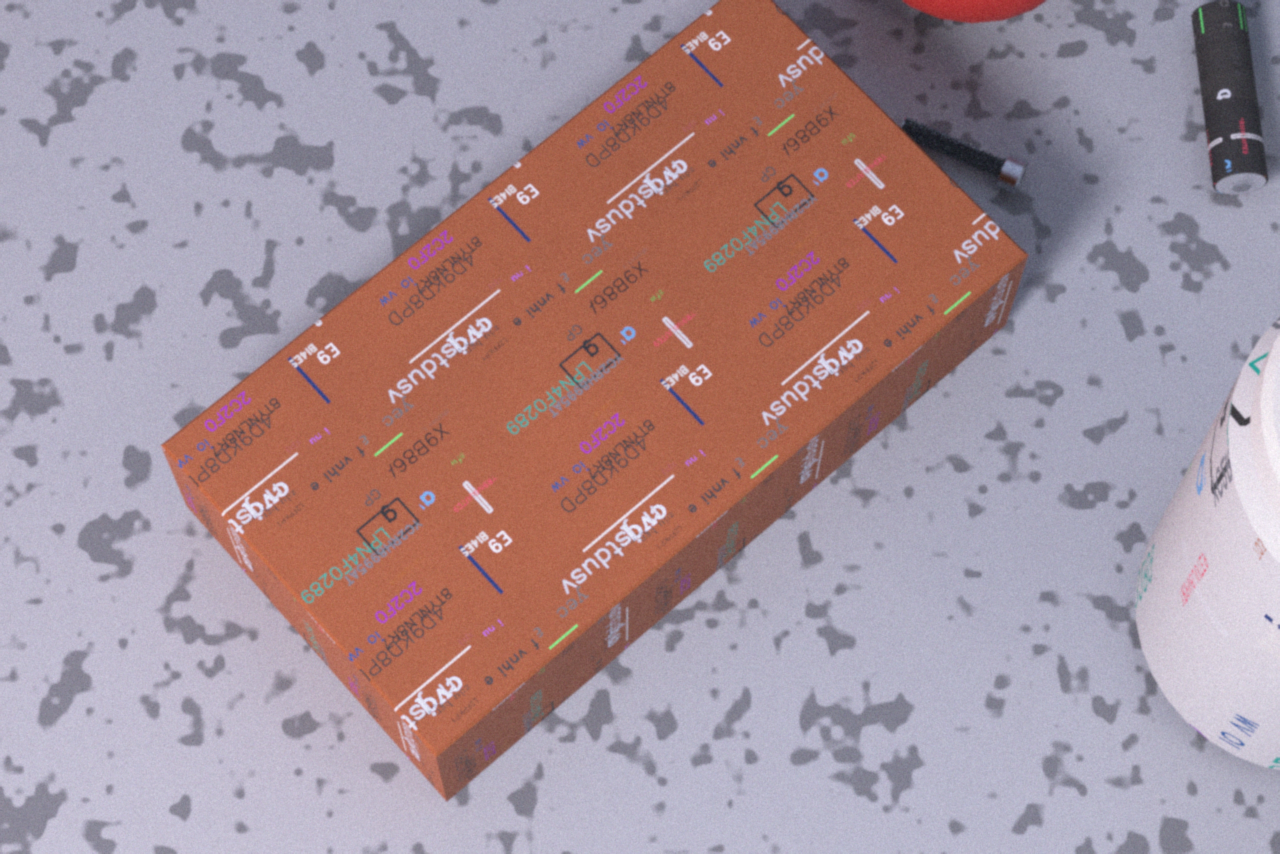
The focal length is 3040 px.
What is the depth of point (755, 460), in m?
0.719
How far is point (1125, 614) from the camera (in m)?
0.756
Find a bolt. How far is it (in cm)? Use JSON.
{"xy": [969, 154], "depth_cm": 79.1}
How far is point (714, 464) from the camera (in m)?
0.718
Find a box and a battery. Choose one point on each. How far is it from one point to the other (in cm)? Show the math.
Box: at (595, 384), depth ≈ 72.5 cm
Battery: at (1229, 97), depth ≈ 78.8 cm
Difference across the image ≈ 18.0 cm
Depth difference = 78.8 − 72.5 = 6.3 cm
Distance = √(difference across the image² + depth difference²) = √(18.0² + 6.3²) = 19.1 cm
